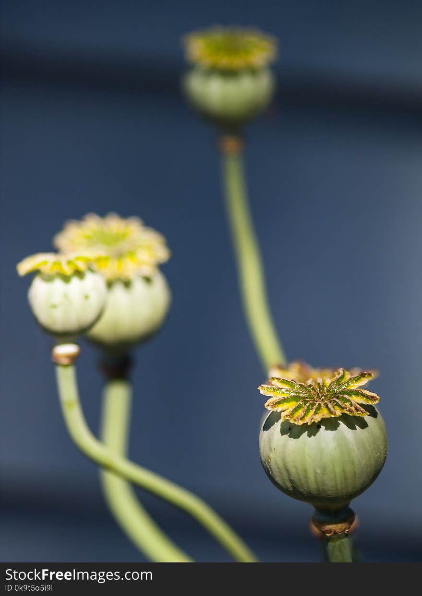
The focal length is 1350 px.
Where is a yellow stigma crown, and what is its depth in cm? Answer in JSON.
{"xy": [230, 48], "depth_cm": 53.5}
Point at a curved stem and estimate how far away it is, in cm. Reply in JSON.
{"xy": [249, 263], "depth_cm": 52.4}
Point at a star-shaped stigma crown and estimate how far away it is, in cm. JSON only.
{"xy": [319, 397], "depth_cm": 39.7}
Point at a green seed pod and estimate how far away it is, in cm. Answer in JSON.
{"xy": [323, 437], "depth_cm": 39.4}
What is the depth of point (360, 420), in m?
0.40
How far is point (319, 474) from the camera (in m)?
0.40
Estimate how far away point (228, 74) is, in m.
0.53
